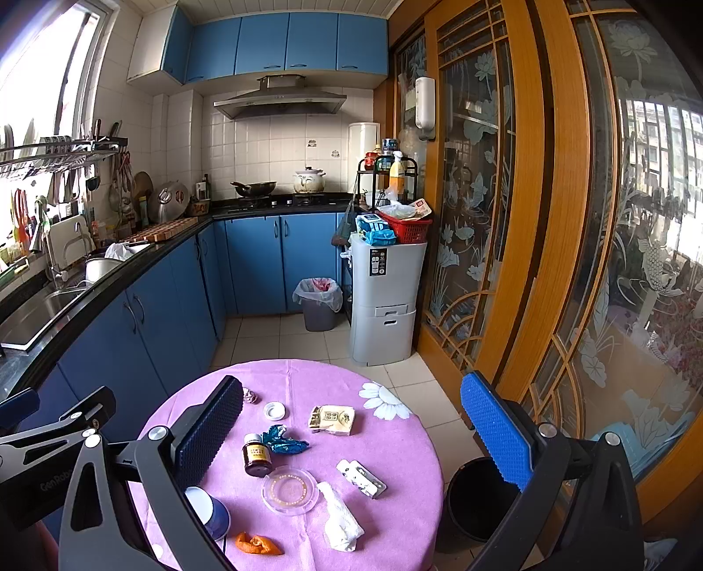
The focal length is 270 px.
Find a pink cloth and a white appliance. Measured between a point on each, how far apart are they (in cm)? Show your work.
Pink cloth: at (399, 522), depth ≈ 27.6 cm
White appliance: at (384, 272), depth ≈ 124.0 cm
Difference across the image ≈ 44.0 cm
Depth difference = 124.0 - 27.6 = 96.4 cm
Total distance = √(difference across the image² + depth difference²) = √(44.0² + 96.4²) = 106.0 cm
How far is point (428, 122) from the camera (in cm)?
107.3
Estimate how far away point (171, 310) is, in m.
0.939
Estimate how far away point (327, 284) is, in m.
1.829
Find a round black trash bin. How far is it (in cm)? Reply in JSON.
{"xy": [477, 500], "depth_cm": 50.4}
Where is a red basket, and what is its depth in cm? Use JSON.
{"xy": [408, 230], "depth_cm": 115.9}
